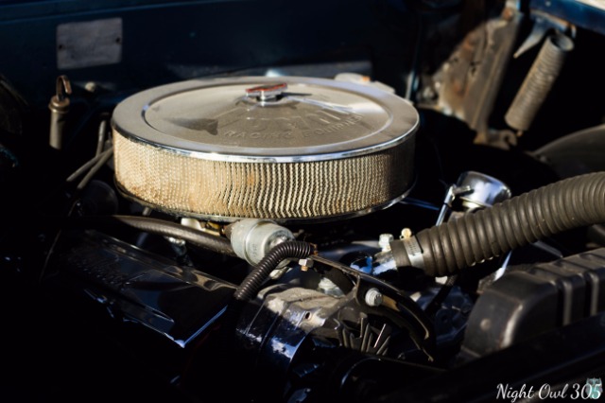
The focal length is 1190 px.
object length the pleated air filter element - 0.35 m
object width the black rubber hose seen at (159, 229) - 0.02 m
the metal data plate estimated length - 0.09 m
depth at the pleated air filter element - 1.37 m
